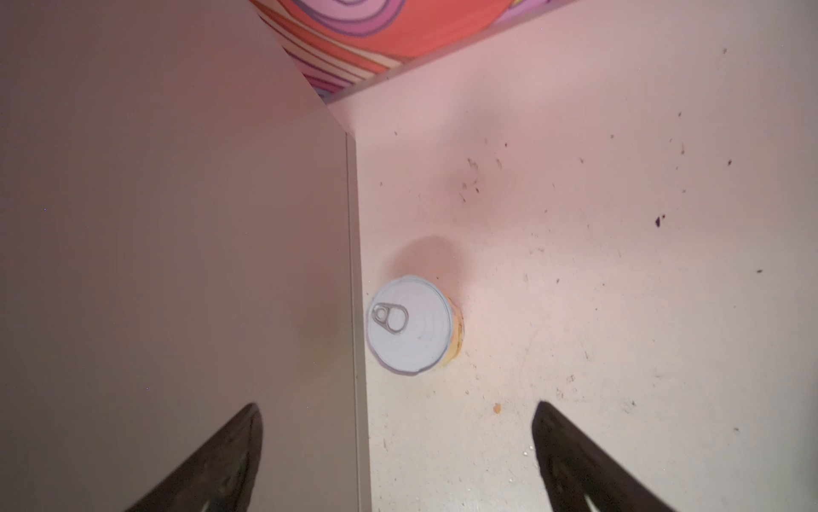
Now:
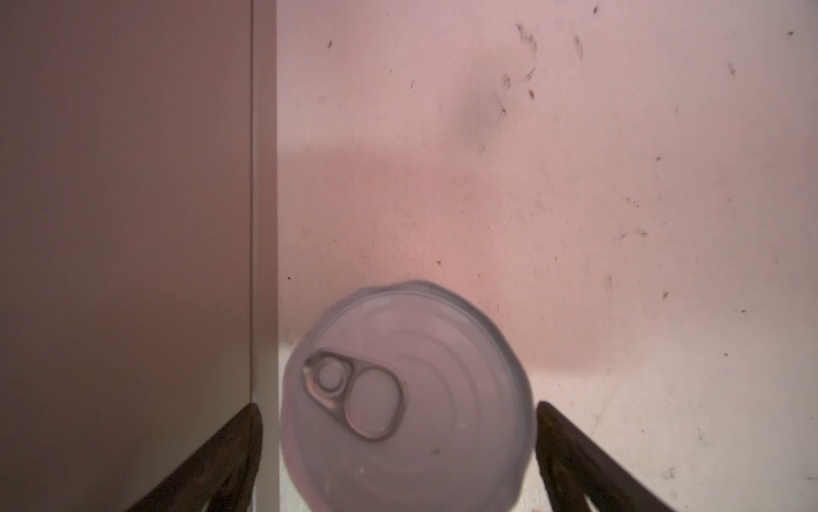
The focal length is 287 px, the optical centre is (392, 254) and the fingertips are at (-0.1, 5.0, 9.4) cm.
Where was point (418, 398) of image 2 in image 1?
[412, 316]
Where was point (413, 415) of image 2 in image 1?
[411, 322]
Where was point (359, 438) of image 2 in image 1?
[391, 331]
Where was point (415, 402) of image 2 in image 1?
[411, 318]
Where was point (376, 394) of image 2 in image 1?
[397, 316]
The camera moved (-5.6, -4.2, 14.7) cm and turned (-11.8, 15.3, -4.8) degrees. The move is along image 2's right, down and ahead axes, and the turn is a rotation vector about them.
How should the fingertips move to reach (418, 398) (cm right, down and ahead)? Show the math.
In image 1: (412, 316)
Lens distortion: small
With the camera's turn undone = (412, 316) rotated by (11.8, -15.3, 4.8) degrees = (332, 254)
Shift in y = 254 - 398 = -144 px
Pixels from centre = 254 - 254 = 0 px
Depth = (focal length · move down - pixels from centre · move ahead) / shift = (287 · (-4.2) - 0 · 14.7) / (-144) = (-1205.4 - 0) / (-144) = -1205.4 / (-144) = 8.4 cm
Right of the camera ≈ 0.8 cm
Down from the camera ≈ 3.9 cm
From the fingertips = (right, down, depth) - fingertips = (0.8, 3.9, 8.4) - (-0.1, 5.0, 9.4) = (0.9, -1.1, -1.0) cm
Would closing now pinch that exact spot? maybe
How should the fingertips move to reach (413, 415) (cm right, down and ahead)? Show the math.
In image 1: (411, 322)
Lens distortion: small
With the camera's turn undone = (411, 322) rotated by (11.8, -15.3, 4.8) degrees = (331, 260)
Shift in y = 260 - 415 = -155 px
Pixels from centre = 260 - 254 = 6 px
Depth = (focal length · move down - pixels from centre · move ahead) / shift = (287 · (-4.2) - 6 · 14.7) / (-155) = (-1205.4 - 88.2) / (-155) = -1293.6 / (-155) = 8.3 cm
Right of the camera ≈ 0.6 cm
Down from the camera ≈ 4.4 cm
From the fingertips = (right, down, depth) - fingertips = (0.6, 4.4, 8.3) - (-0.1, 5.0, 9.4) = (0.7, -0.6, -1.1) cm
Would closing now pinch that exact spot? maybe
